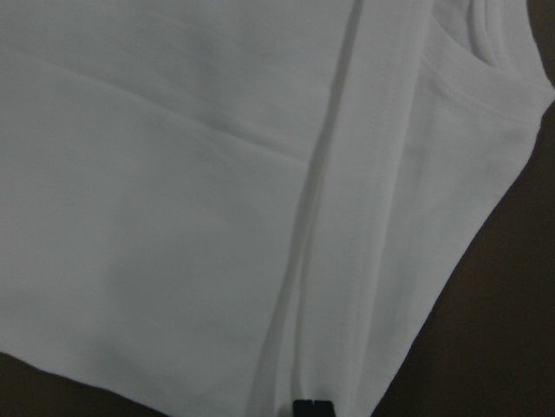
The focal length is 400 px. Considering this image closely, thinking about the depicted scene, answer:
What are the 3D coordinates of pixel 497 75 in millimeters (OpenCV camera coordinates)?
(115, -69, 210)

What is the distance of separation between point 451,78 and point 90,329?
209 millimetres

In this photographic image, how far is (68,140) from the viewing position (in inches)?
7.00

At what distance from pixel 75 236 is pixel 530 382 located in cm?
22.2

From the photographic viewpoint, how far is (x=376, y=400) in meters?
0.179

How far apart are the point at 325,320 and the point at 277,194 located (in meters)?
0.060

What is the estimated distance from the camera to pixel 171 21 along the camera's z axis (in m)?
0.191

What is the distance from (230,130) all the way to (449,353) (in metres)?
0.147

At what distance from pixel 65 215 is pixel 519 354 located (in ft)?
0.724

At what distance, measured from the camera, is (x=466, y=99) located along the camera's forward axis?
0.206m

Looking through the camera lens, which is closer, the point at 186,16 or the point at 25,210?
the point at 25,210

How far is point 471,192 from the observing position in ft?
0.655

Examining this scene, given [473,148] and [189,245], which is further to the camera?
[473,148]

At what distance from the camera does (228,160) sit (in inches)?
7.32

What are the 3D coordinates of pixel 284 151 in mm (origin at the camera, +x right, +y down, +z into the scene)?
(3, -26, 190)

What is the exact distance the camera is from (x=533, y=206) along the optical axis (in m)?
0.205

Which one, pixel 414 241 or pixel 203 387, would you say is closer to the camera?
pixel 203 387

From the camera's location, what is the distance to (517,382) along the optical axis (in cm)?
19.2

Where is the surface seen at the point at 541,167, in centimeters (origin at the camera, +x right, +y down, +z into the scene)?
(13.7, -2.1, 20.8)

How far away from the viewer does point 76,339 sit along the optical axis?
167 millimetres

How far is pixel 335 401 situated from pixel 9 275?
146mm
